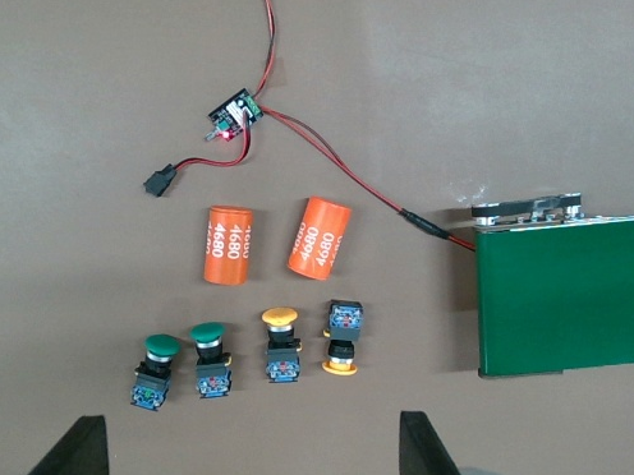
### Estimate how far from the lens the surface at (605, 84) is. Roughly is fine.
The depth is 0.55 metres.

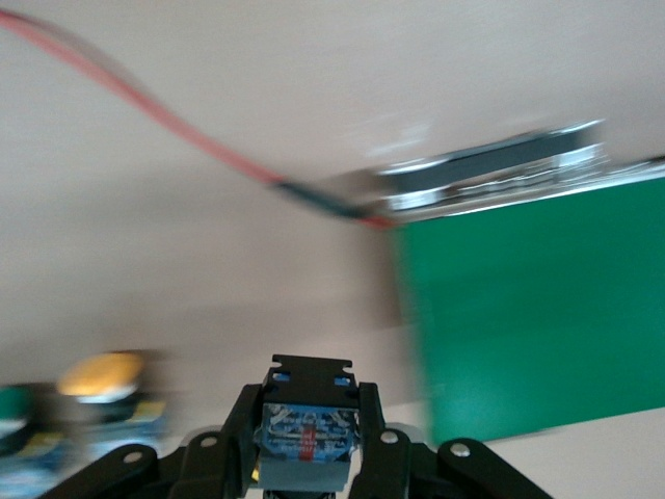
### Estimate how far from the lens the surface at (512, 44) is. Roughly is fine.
The depth is 0.24 metres.

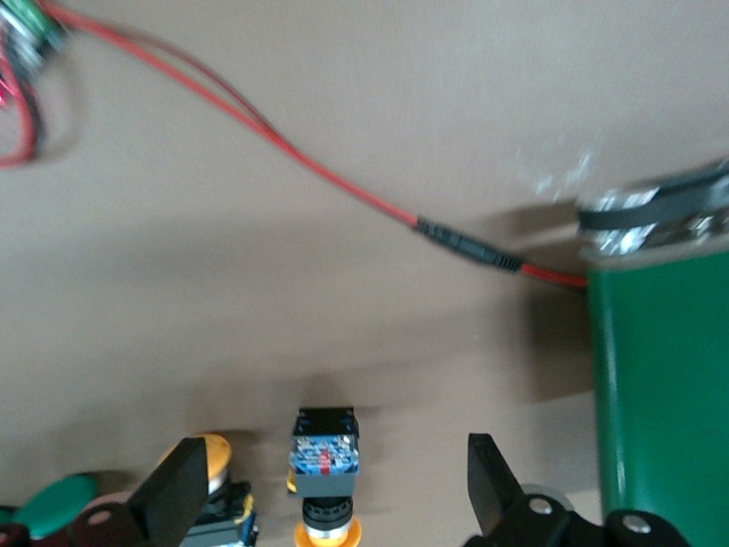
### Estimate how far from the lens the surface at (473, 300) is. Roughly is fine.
The depth is 0.24 metres.

